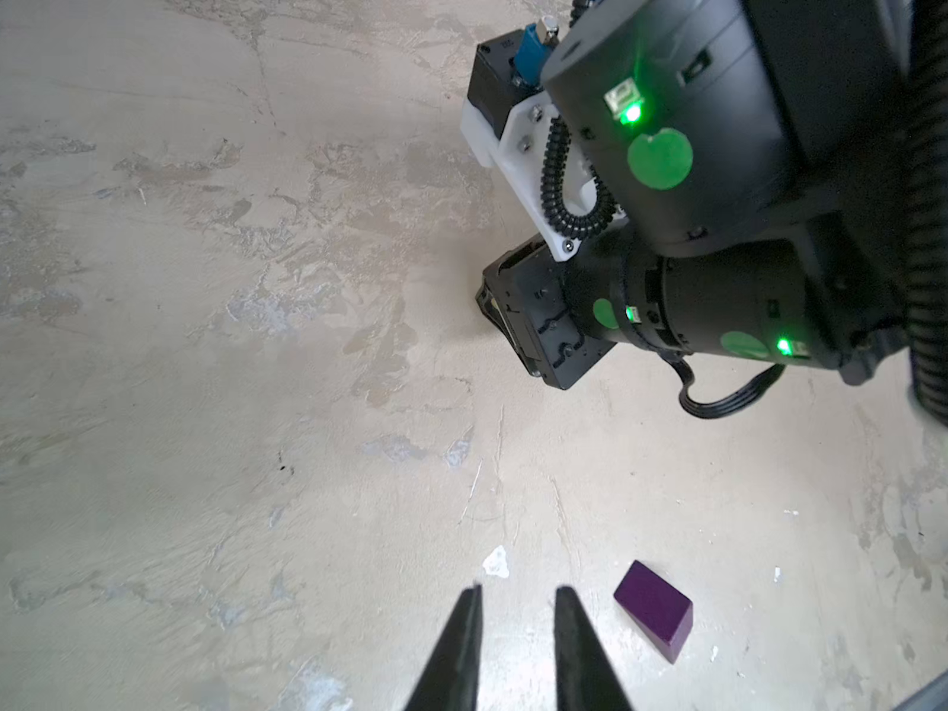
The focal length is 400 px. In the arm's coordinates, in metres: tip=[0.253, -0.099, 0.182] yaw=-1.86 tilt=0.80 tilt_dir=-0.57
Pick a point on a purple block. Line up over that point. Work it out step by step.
Purple block: at (659, 608)
Spot straight below the gripper: (440, 510)
Offset right in the image ≈ 0.140 m
Offset up in the image ≈ -0.059 m
Image right, in the arm's axes = (cos(yaw), sin(yaw)) = (cos(-1.86), sin(-1.86)) = (-0.285, -0.958)
Image up, in the arm's axes = (-sin(yaw), cos(yaw)) = (0.958, -0.285)
Move = offset right × image right + offset up × image up = 0.140 × (-0.285, -0.958) + (-0.059) × (0.958, -0.285) = (-0.096, -0.117) m
Goal = tip + move = (0.253, -0.099) + (-0.096, -0.117) = (0.157, -0.216) m
Length of the move = √((-0.096)² + (-0.117)²) = 0.151 m
Lined up already (within 0.02 m)? 0.151 ≥ 0.02, so no
